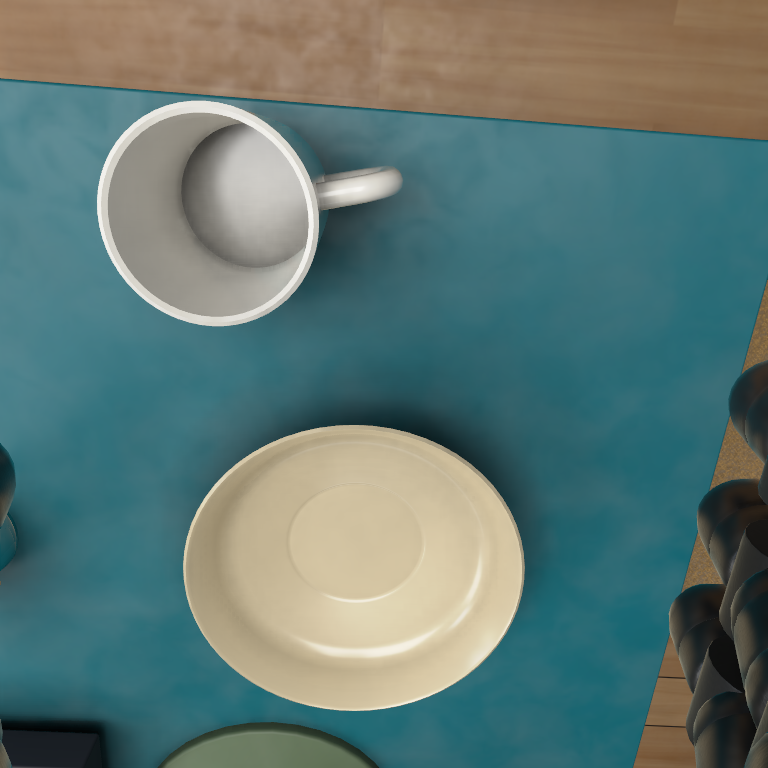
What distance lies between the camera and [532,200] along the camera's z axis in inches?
14.27

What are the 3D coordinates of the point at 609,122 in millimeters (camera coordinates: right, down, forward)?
(362, -419, 1070)

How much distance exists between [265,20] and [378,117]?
0.803 metres

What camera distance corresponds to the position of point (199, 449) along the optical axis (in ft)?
1.349

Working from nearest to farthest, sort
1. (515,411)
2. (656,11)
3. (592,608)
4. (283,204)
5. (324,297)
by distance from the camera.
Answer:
1. (283,204)
2. (324,297)
3. (515,411)
4. (592,608)
5. (656,11)

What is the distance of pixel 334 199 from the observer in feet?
0.892

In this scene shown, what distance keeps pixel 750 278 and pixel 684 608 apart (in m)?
0.277

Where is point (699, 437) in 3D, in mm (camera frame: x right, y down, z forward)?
(196, 33, 414)

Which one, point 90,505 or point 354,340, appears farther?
point 90,505

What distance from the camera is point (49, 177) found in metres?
0.354

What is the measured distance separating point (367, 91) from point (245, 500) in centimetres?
83.6

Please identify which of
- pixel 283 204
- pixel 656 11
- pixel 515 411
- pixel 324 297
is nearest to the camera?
pixel 283 204

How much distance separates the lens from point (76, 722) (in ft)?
1.593

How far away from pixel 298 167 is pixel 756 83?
1.086 metres

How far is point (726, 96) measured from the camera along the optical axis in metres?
1.059

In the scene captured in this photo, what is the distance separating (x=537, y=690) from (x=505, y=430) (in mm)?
209

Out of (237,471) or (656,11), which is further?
(656,11)

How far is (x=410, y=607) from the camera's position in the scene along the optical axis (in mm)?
441

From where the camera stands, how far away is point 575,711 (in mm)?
490

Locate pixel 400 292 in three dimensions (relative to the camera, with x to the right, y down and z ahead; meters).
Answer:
(0.009, -0.052, 0.379)

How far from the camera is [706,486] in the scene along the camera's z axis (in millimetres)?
426

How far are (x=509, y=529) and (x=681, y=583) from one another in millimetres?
154

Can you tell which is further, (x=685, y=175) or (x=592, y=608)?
(x=592, y=608)
